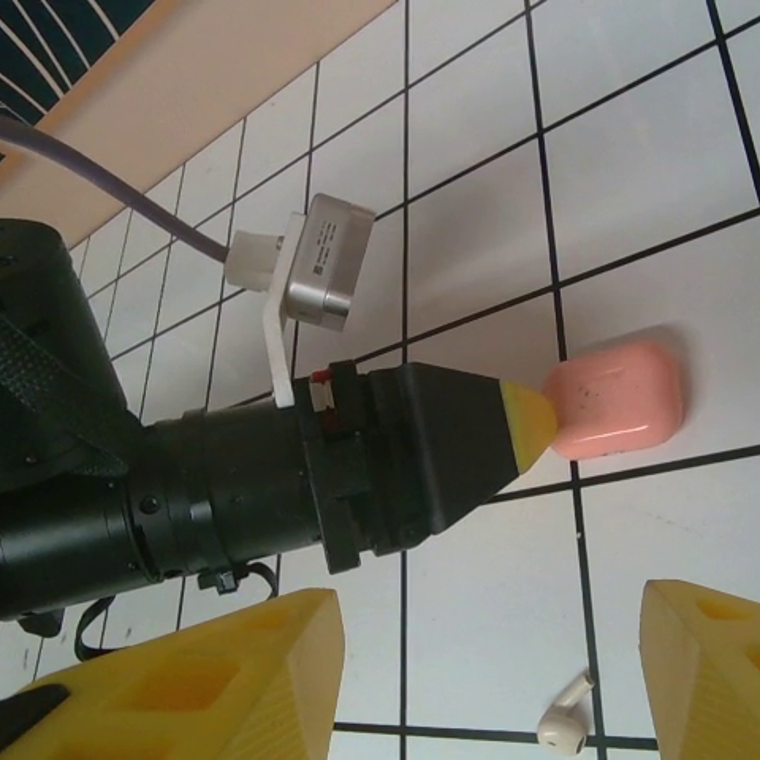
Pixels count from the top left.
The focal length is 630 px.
**Question:** Would shoving the pink case near (618, 396) rightward bring it closer to the middle of the picture?
**Answer:** no

**Question:** Dragging the pink case near (618, 396) to the right in the image: toward the centre or away from the centre?
**Answer:** away from the centre

